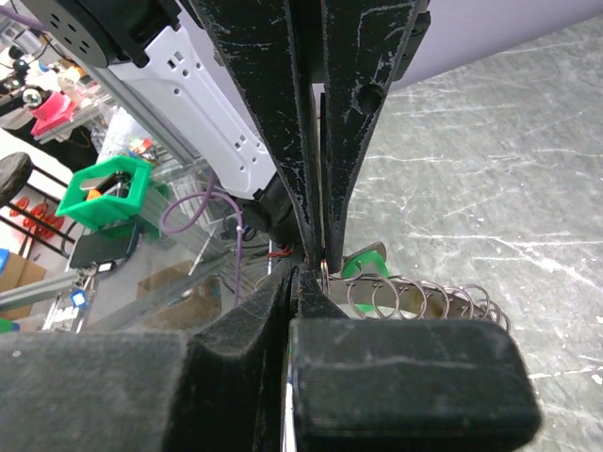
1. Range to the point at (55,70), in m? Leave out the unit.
1.139
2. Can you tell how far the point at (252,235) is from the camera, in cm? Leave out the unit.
64.6
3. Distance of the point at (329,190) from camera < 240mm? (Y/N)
Y
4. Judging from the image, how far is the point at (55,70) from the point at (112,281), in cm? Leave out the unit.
81.9
